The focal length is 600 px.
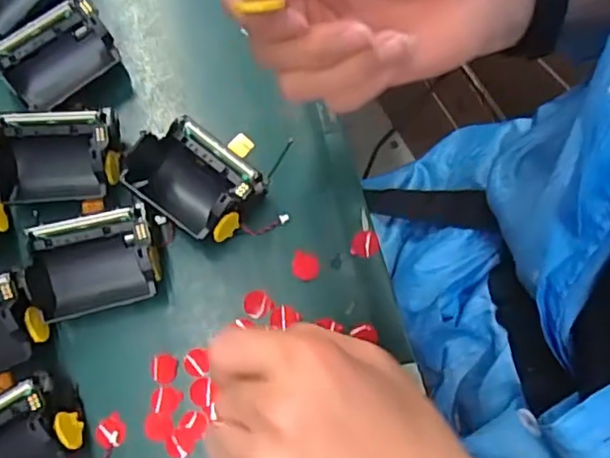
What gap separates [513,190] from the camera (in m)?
0.387

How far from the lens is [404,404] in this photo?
0.232 metres

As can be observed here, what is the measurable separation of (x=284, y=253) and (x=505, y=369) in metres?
0.177

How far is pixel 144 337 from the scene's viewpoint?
35.1 cm

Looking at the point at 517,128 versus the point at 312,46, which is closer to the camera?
the point at 312,46

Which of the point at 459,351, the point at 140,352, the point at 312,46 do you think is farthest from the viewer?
the point at 459,351

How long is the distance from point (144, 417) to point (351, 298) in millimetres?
137

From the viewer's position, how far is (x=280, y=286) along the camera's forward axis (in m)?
0.362

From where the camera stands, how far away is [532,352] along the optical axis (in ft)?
1.317

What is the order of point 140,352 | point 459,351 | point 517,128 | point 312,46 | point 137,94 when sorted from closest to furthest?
point 312,46, point 140,352, point 137,94, point 459,351, point 517,128

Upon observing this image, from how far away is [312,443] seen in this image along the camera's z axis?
0.215m

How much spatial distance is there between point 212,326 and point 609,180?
22.1 cm

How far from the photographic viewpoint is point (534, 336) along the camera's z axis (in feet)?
1.309

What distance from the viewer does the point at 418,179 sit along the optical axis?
0.572 m

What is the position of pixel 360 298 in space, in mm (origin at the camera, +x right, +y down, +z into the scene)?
(33, 42, 362)

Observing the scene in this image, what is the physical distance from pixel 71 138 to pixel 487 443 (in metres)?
0.350

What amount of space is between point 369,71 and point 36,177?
0.223 metres

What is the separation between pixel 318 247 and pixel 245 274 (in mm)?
47

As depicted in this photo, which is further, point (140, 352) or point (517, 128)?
point (517, 128)

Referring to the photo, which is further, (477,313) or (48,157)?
(477,313)

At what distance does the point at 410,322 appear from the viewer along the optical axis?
0.466 meters

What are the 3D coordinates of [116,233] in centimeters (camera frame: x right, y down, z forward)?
(-10.9, 0.3, 34.7)

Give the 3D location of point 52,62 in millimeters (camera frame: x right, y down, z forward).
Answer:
(-163, -107, 383)
